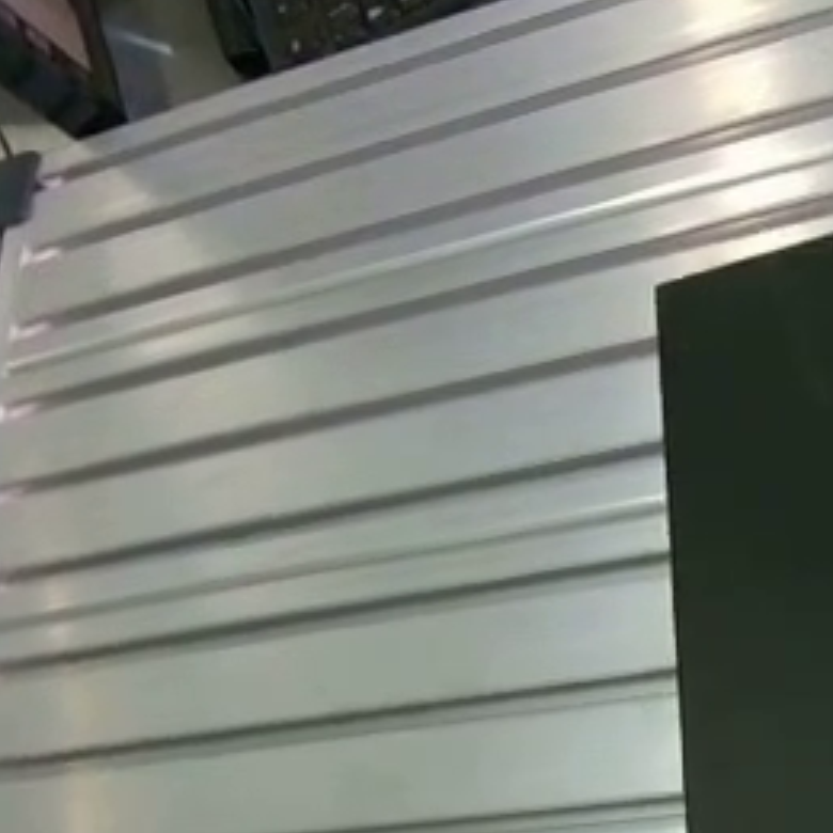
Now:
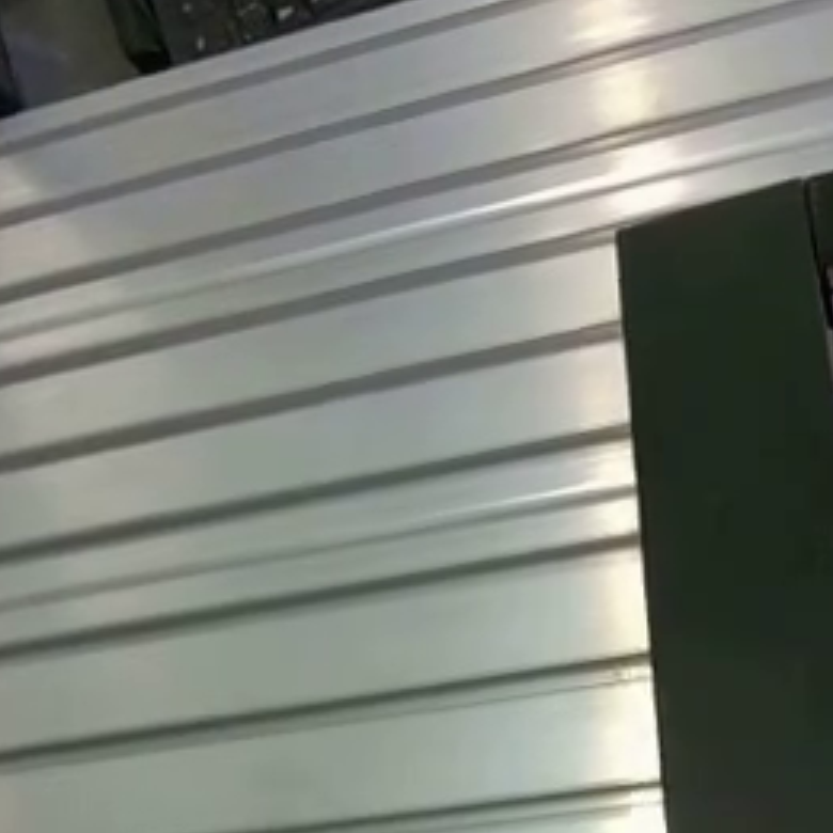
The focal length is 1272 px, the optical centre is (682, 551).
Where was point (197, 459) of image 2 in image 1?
[289, 466]
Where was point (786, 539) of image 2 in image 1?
[814, 604]
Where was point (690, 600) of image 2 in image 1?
[720, 662]
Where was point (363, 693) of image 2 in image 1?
[445, 697]
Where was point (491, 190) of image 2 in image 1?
[569, 197]
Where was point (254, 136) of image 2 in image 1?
[342, 144]
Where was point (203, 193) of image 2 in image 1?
[294, 203]
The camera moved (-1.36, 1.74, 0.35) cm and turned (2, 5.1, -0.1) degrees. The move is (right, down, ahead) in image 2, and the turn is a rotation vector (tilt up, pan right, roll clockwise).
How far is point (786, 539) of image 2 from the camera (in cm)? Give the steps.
Same point in image 1: (814, 604)
Lens distortion: small
With the camera's turn undone = (814, 604) rotated by (-2, -5.1, 0.1) degrees = (700, 648)
Shift in y = 648 − 539 = 109 px
Pixels from centre = 648 − 551 = 97 px
Depth = (focal length × move down − pixels from centre × move ahead) / shift = (1272 × 1.74 − 97 × 0.35) / 109 = (2213.28 − 33.95) / 109 = 2179.33 / 109 = 20.0 cm
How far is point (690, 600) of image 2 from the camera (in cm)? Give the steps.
Same point in image 1: (720, 662)
Lens distortion: small
With the camera's turn undone = (720, 662) rotated by (-2, -5.1, 0.1) degrees = (606, 707)
Shift in y = 707 − 600 = 107 px
Pixels from centre = 707 − 551 = 156 px
Depth = (focal length × move down − pixels from centre × move ahead) / shift = (1272 × 1.74 − 156 × 0.35) / 107 = (2213.28 − 54.6) / 107 = 2158.68 / 107 = 20.2 cm
